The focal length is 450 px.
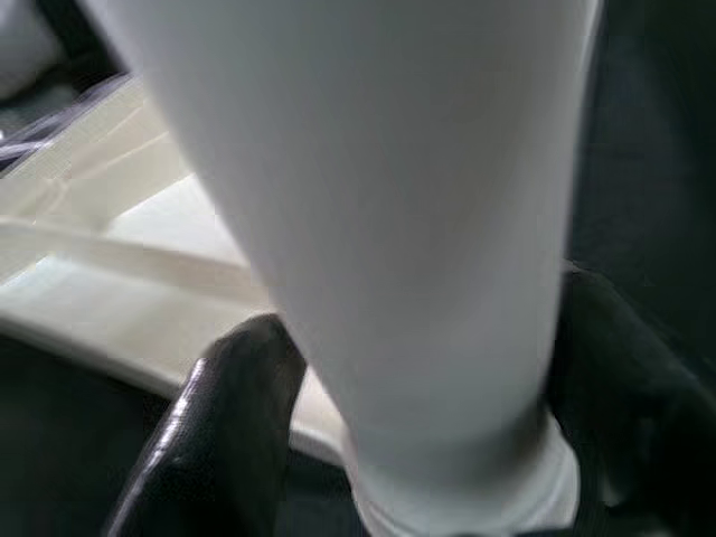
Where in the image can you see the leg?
[380,224]

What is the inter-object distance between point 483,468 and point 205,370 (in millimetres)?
46

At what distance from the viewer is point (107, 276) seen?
0.240 m

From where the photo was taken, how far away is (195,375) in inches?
2.75

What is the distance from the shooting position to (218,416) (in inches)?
2.40

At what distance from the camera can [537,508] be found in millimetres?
78

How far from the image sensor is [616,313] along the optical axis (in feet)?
0.211

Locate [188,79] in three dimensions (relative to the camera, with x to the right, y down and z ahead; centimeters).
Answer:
(-2.2, -2.3, 5.7)

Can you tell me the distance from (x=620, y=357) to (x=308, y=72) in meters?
0.053

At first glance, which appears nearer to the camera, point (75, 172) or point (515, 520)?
point (515, 520)

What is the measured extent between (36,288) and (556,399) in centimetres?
27.3

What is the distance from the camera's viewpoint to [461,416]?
0.064 m

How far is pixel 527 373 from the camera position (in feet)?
0.215

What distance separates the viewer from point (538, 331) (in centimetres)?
6.4

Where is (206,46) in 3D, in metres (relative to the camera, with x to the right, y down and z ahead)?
(-0.018, -0.025, 0.052)

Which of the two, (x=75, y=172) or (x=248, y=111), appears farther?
(x=75, y=172)

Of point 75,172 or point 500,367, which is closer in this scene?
point 500,367
